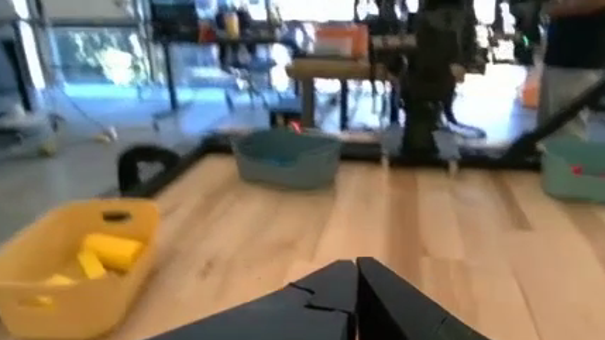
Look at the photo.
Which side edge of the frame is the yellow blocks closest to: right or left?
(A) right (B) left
B
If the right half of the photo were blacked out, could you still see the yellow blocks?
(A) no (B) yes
B
